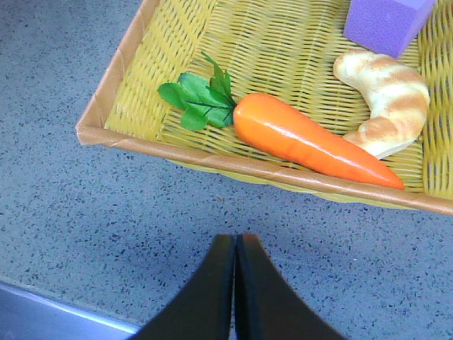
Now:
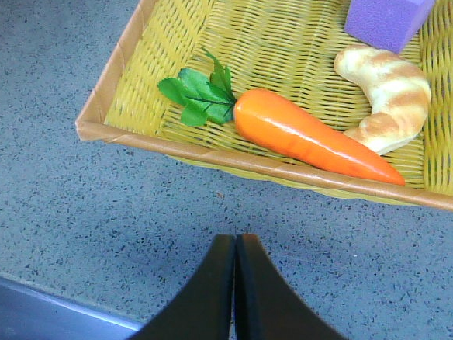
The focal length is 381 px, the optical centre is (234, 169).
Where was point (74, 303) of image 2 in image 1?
[74, 307]
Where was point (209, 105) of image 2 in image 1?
[208, 109]
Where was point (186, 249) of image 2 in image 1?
[186, 253]
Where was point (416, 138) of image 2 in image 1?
[415, 142]
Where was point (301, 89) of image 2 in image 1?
[300, 93]
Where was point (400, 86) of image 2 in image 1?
[399, 90]
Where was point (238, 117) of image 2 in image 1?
[238, 121]
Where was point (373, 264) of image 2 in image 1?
[373, 268]
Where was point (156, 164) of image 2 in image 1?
[156, 168]
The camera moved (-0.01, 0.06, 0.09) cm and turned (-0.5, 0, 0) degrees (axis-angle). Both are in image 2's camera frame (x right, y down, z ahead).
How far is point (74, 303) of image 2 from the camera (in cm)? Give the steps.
In image 1: (74, 307)
Lens distortion: small
With the camera's turn undone = (74, 307) rotated by (0.5, 0, 0) degrees = (74, 303)
Shift in x = 74 - 74 = 0 px, too small to triangulate
Depth ≈ 26.3 cm
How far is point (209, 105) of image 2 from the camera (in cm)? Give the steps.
In image 1: (208, 109)
Lens distortion: small
With the camera's turn undone = (208, 109) rotated by (0.5, 0, 0) degrees = (208, 106)
Shift in x = 208 - 209 = -1 px, too small to triangulate
Depth ≈ 29.5 cm
